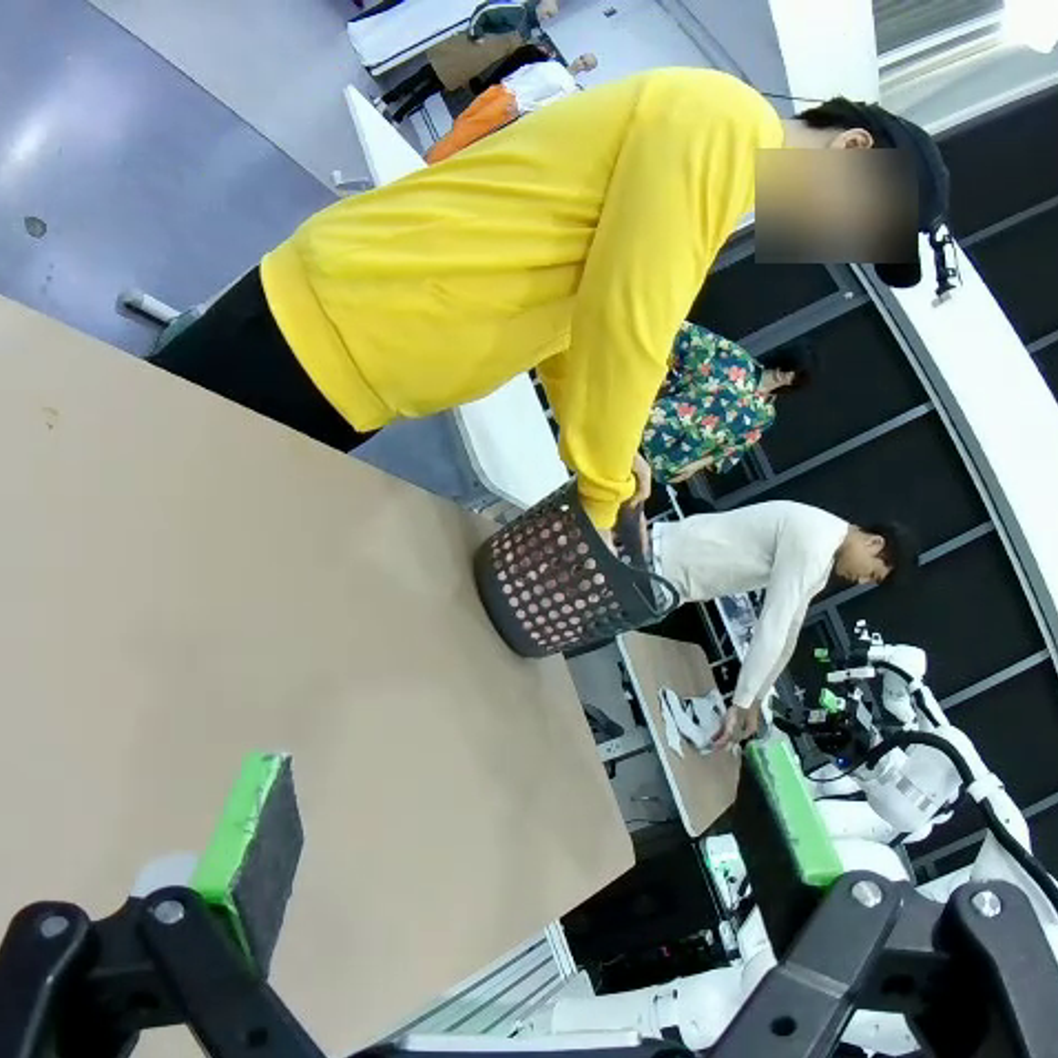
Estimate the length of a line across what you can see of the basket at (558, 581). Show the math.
True size ≈ 21.7 cm
Opposite edges: (537, 506), (601, 644)
Size in the image = √((601 - 537)² + (644 - 506)²) = 152 px
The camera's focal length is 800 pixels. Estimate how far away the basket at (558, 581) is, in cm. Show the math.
Depth = focal length · true size / size in the image = 800 · 21.7 / 152 = 114.2 cm
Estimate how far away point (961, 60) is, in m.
3.917
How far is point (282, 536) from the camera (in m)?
0.747
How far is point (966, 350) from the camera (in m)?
4.294
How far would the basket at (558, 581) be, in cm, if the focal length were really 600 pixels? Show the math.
Depth = focal length · true size / size in the image = 600 · 21.7 / 152 = 85.7 cm
